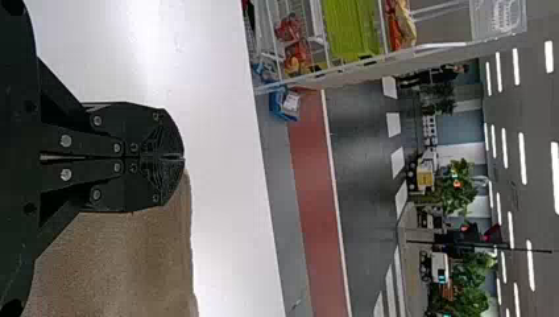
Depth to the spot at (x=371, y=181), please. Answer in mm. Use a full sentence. The camera sees the spot at (x=371, y=181) at a depth of 4720 mm.
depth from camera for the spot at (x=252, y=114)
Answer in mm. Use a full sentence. Measured from the camera, the spot at (x=252, y=114) is 553 mm away.
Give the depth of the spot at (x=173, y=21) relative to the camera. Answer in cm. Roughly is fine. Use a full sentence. From where the picture was taken, the spot at (x=173, y=21) is about 41 cm away.
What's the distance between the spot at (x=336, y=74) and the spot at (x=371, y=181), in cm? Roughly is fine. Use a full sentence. In the real scene, the spot at (x=336, y=74) and the spot at (x=371, y=181) are separated by 285 cm, point to point.
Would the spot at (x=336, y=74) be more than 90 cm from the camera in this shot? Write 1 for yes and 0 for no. 1
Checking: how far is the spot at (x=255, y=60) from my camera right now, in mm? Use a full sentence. The distance from the camera to the spot at (x=255, y=60) is 1680 mm.
